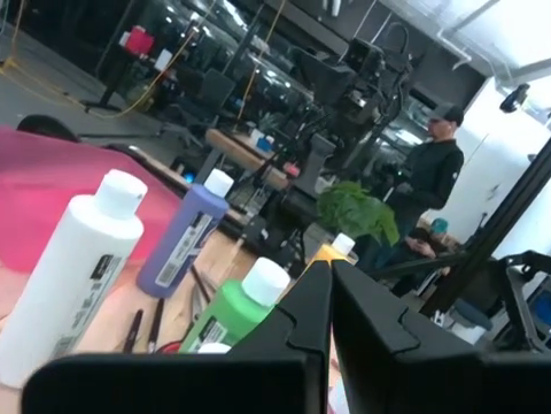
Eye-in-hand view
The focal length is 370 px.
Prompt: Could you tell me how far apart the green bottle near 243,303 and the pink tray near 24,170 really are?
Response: 41 cm

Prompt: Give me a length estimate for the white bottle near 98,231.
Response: 17 cm

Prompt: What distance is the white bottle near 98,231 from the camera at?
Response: 23 cm

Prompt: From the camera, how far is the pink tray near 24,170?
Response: 48 cm

